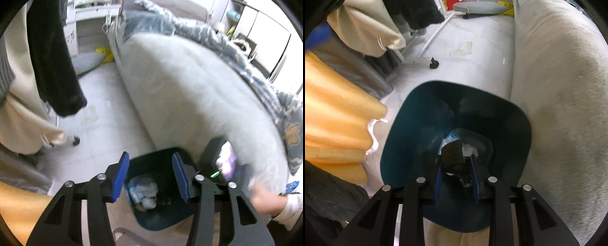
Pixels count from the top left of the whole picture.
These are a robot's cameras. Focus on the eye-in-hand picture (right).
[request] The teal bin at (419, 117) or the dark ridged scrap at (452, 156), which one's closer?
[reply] dark ridged scrap
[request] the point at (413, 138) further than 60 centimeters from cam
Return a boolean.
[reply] False
